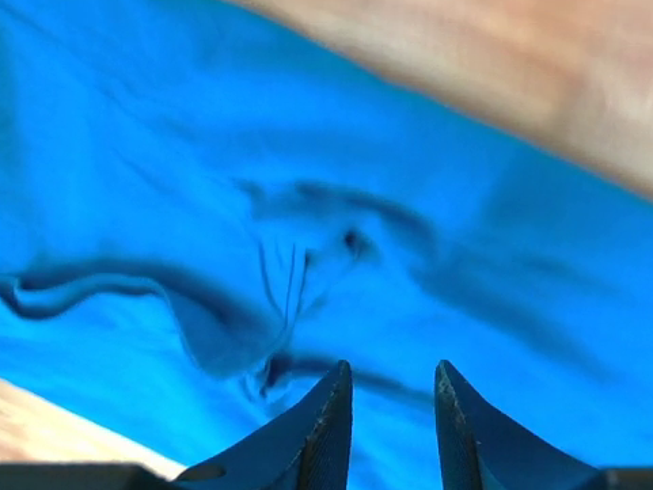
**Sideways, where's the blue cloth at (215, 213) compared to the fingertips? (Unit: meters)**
Probably 0.065 m to the left.

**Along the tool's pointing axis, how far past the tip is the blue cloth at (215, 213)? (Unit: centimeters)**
The blue cloth at (215, 213) is 6.6 cm ahead.

